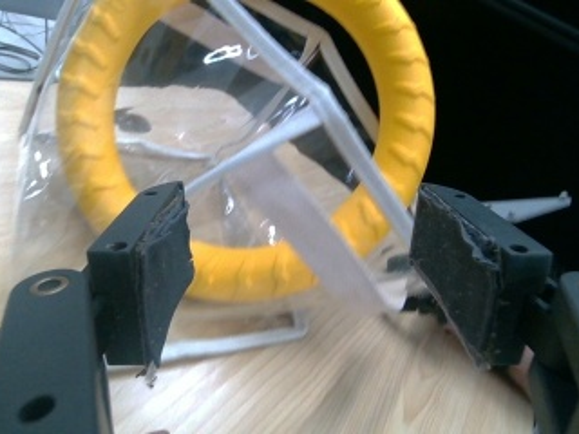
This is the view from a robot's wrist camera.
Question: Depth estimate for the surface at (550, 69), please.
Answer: 1014 millimetres.

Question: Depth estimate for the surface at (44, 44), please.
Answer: 1682 millimetres.

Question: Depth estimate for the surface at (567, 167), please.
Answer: 1049 millimetres.

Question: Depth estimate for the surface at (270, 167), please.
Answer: 201 millimetres.

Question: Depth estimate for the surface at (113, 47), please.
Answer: 236 millimetres.

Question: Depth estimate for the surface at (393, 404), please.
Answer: 314 millimetres.

